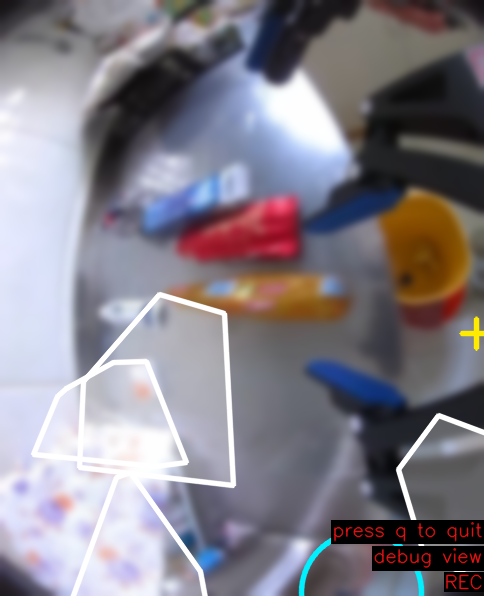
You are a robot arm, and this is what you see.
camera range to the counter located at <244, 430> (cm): 20
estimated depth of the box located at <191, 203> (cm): 23
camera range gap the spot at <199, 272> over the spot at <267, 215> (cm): 6
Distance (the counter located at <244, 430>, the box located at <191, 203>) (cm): 24
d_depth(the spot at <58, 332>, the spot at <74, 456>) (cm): 15
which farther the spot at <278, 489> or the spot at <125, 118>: spot at <125, 118>
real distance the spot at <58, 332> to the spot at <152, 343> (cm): 27
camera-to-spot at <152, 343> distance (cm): 30
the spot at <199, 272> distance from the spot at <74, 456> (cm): 33
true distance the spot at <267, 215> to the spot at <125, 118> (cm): 76
